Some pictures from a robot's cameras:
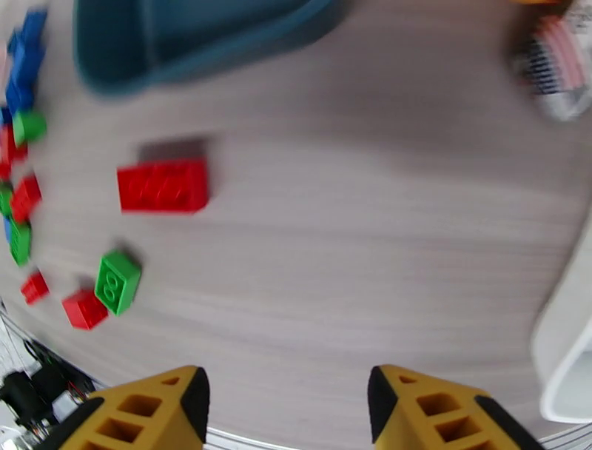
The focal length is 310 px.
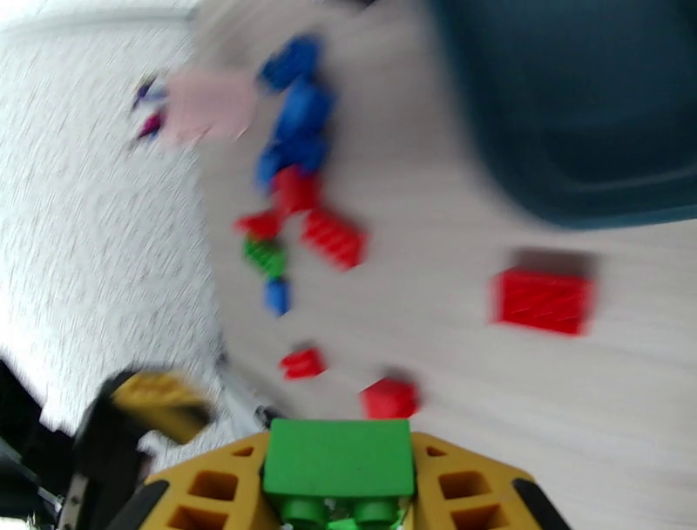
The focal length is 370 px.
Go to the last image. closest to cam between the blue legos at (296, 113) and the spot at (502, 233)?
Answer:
the spot at (502, 233)
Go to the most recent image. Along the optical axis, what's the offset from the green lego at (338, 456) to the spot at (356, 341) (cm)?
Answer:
~29.5 centimeters
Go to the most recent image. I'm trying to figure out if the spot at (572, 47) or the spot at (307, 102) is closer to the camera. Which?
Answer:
the spot at (572, 47)
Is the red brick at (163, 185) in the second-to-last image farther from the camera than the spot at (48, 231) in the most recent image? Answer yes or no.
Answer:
no
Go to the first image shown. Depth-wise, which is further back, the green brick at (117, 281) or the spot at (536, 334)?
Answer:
the green brick at (117, 281)
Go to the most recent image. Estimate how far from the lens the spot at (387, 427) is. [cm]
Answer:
~7.7 centimeters
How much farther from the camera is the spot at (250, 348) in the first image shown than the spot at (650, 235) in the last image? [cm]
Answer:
7.7 centimeters
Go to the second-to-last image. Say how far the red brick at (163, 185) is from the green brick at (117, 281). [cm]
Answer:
~10.0 centimeters
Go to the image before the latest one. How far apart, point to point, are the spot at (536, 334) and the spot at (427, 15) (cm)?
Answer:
~22.8 centimeters
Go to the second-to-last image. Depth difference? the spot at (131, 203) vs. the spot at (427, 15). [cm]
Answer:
~5.9 centimeters
